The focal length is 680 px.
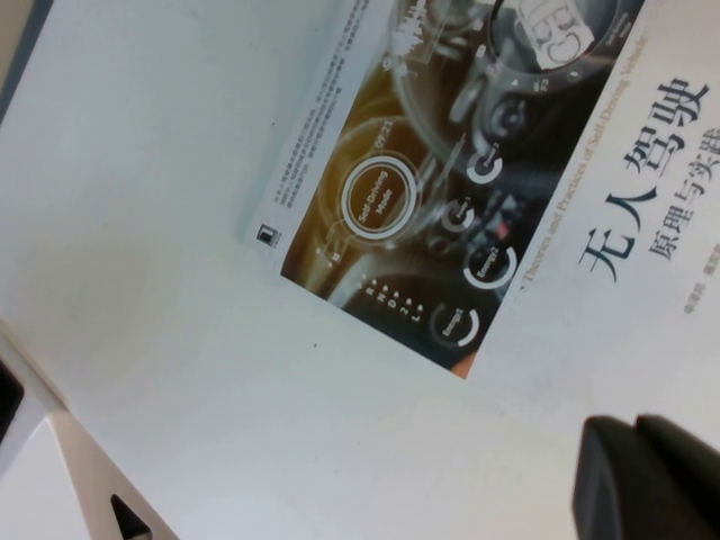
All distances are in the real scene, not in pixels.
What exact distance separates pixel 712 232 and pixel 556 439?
90 millimetres

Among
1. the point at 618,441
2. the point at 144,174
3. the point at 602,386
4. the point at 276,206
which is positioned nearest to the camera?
the point at 618,441

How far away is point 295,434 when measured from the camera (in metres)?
0.323

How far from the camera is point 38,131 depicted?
0.482 meters

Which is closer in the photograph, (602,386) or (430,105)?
(602,386)

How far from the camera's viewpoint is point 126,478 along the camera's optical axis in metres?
0.391

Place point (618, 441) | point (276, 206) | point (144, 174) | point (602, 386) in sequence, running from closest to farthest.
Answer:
point (618, 441)
point (602, 386)
point (276, 206)
point (144, 174)

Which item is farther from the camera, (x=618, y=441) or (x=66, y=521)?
(x=66, y=521)

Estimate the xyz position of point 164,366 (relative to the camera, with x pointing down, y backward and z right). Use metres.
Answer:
(0.045, -0.380, -0.107)

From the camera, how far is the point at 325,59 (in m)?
0.337

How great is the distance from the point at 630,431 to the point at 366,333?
0.203 meters

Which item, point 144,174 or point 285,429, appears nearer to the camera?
point 285,429

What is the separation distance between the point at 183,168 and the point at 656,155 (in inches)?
10.04

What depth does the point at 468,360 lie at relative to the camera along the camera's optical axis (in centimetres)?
27.1

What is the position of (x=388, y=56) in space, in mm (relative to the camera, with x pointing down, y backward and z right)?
(-105, -313, 14)

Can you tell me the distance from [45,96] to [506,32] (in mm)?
347

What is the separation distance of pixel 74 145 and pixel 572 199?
0.340 metres

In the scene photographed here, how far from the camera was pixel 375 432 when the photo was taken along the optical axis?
29.9 centimetres

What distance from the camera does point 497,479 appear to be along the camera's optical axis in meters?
0.265

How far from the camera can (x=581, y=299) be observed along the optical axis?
249 mm

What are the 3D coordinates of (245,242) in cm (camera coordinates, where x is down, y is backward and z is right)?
(-2.2, -34.9, -5.7)

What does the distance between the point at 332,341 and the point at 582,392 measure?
0.117 metres

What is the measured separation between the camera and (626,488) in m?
0.090
